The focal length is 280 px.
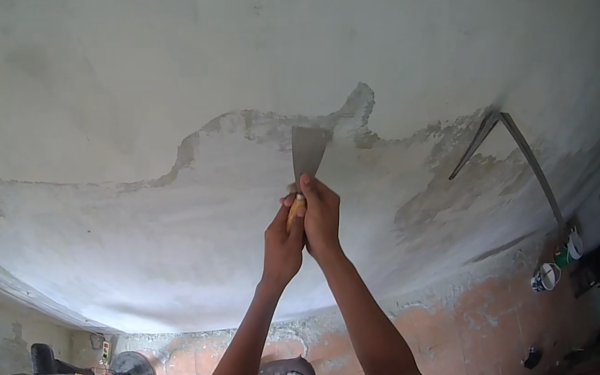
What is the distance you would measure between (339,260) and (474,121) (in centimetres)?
40.4

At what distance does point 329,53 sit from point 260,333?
40.4cm

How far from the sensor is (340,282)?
39.2cm

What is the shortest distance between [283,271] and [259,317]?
3.10 inches

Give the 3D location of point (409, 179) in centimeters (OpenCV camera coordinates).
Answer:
(25.5, -2.0, 61.8)

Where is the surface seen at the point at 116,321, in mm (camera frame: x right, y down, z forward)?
(-989, 739, 1164)

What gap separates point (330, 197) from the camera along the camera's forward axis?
1.369 feet

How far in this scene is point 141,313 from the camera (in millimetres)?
1064

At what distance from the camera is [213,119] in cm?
36.5

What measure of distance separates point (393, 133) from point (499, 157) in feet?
1.434

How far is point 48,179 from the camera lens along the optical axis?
1.128 feet

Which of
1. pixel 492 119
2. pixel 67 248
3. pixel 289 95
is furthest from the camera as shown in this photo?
pixel 67 248

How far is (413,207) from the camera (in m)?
0.741

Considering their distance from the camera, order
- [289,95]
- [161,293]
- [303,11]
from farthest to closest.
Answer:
1. [161,293]
2. [289,95]
3. [303,11]

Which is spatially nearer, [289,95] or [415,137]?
[289,95]

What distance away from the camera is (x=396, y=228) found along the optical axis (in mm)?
824

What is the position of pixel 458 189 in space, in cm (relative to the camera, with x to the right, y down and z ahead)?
(46.6, 0.0, 72.6)

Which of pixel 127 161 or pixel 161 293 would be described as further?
pixel 161 293

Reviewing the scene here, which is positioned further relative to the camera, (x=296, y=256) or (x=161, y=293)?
(x=161, y=293)

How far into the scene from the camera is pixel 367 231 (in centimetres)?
80.0

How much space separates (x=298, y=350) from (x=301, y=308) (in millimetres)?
411

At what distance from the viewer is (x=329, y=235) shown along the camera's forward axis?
1.318ft

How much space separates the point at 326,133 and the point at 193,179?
233 millimetres
